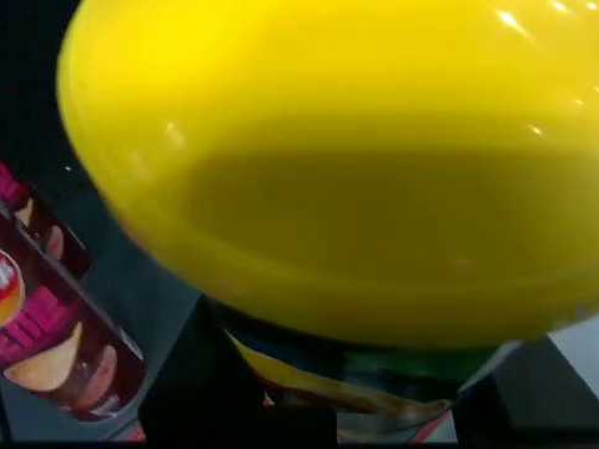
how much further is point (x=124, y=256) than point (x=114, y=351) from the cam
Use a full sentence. The distance from the camera to point (x=124, y=256) exceeds that to point (x=114, y=351) by 13.9 cm.
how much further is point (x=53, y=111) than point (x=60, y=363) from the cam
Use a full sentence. The distance from the camera to point (x=53, y=111) exceeds that to point (x=60, y=363) by 19.6 cm.
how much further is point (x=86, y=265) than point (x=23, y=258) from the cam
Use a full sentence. The distance from the camera to point (x=86, y=265) exceeds that to point (x=23, y=258) by 19.9 cm.
